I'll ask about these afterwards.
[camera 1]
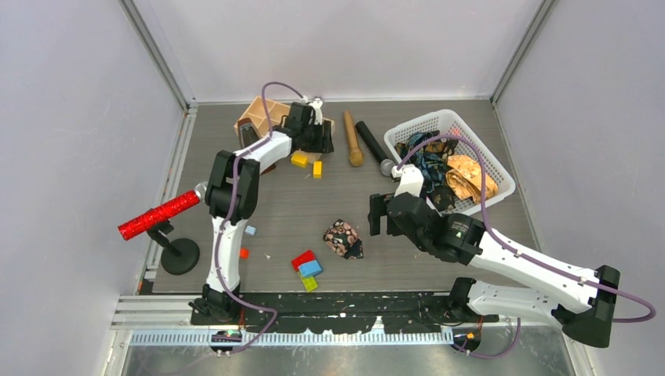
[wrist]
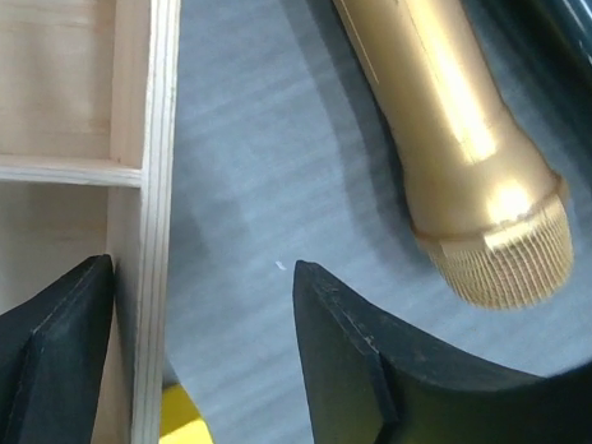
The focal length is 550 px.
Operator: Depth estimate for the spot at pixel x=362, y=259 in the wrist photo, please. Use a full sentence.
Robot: The scene depth at the spot at pixel x=362, y=259 in the wrist photo is 20.5 cm.
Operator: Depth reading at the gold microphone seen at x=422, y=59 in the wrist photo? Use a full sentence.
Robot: Seen from the camera, the gold microphone seen at x=422, y=59 in the wrist photo lies at a depth of 16.6 cm.
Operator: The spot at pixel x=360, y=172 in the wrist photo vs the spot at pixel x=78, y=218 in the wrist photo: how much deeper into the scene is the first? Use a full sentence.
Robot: Along the depth axis, the spot at pixel x=360, y=172 in the wrist photo lies beyond the spot at pixel x=78, y=218 in the wrist photo by 4.7 cm.
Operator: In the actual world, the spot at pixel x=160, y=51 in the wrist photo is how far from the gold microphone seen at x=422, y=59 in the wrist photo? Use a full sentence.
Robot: Measured in 3D, the distance from the spot at pixel x=160, y=51 in the wrist photo to the gold microphone seen at x=422, y=59 in the wrist photo is 8.5 cm.
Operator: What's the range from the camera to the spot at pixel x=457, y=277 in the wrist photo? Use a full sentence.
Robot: The estimated depth of the spot at pixel x=457, y=277 in the wrist photo from the camera is 19.4 cm.
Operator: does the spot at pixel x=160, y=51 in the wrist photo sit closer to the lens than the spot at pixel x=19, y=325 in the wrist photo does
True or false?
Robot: false
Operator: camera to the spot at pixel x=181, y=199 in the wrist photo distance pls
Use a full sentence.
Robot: The depth of the spot at pixel x=181, y=199 in the wrist photo is 17.1 cm.
